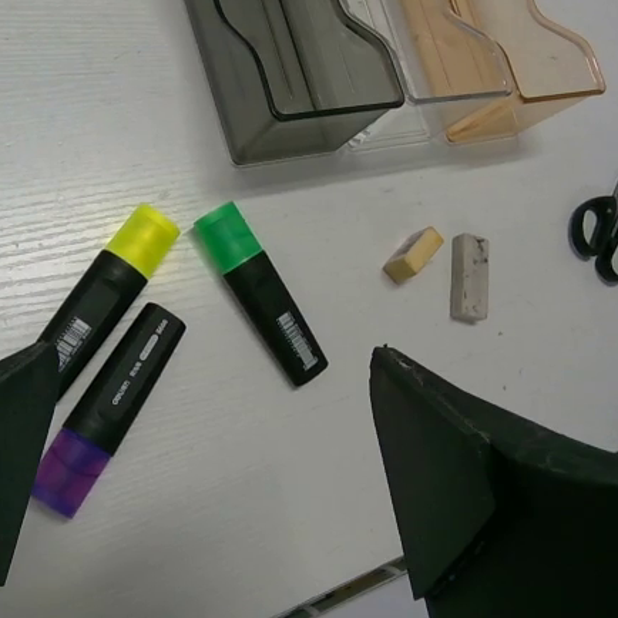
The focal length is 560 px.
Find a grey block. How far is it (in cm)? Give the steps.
Pixel: (467, 248)
Edge pixels: (468, 322), (471, 234)
Span in pixels = sqrt((471 - 468)^2 + (322 - 234)^2) = 88 px
Real span: about 5.7 cm
Depth = focal length * real span / span in pixels = 560 * 5.7 / 88 = 36.3 cm
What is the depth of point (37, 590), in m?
0.247
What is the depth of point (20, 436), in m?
0.125
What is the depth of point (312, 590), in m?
0.290
